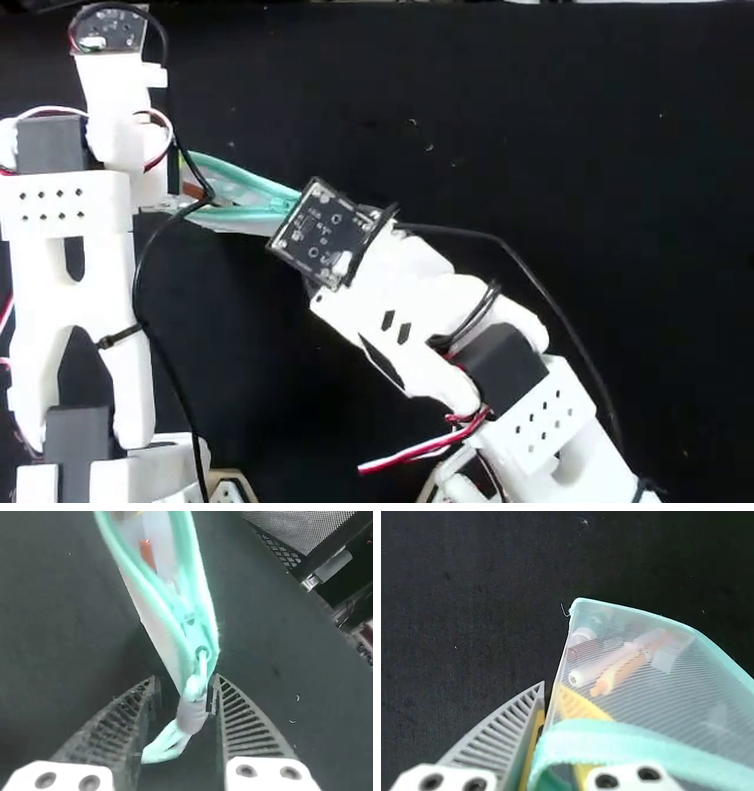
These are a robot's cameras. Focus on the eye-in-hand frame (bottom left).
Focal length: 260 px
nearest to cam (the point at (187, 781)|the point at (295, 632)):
The point at (187, 781)
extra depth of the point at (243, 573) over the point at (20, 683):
168 mm
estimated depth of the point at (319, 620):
442 mm
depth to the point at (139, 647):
310 mm
